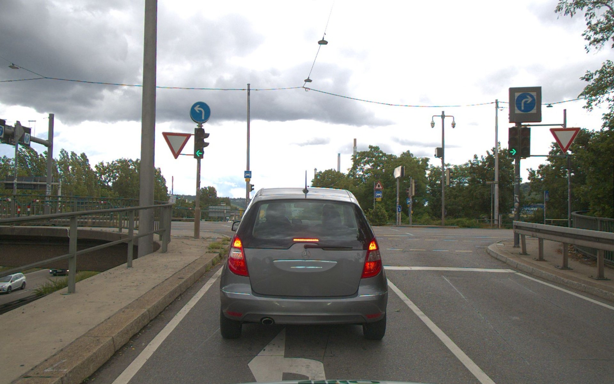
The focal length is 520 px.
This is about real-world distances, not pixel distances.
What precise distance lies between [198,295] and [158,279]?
711 mm

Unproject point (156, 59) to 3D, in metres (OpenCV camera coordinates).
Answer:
(-3.52, -2.78, 11.66)

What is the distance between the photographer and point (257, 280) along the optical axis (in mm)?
5059

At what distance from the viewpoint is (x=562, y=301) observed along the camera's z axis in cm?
773

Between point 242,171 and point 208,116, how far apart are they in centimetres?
2826

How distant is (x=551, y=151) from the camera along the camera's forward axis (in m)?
46.4

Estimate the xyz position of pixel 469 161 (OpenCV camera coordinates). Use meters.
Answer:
(15.63, -2.56, 51.29)

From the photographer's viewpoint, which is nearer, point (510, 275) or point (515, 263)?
point (510, 275)

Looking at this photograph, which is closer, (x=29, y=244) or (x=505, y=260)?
(x=505, y=260)

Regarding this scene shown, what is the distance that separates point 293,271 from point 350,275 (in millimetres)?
570

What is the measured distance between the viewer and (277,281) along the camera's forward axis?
16.6 ft

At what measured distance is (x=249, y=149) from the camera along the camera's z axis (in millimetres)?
46325

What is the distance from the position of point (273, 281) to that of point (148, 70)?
8006 mm

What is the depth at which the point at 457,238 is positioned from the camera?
20321 mm

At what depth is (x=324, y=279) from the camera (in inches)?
199

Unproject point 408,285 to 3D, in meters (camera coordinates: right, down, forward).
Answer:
(1.67, 1.58, 8.88)

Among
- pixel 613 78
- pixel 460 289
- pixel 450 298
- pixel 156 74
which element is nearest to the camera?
pixel 450 298

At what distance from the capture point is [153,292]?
6.85 meters

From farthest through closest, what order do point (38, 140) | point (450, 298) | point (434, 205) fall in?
point (434, 205), point (38, 140), point (450, 298)

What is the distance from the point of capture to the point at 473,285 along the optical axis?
887 centimetres

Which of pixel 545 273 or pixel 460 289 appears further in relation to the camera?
pixel 545 273

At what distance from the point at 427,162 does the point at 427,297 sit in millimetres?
52566

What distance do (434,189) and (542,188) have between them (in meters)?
10.5
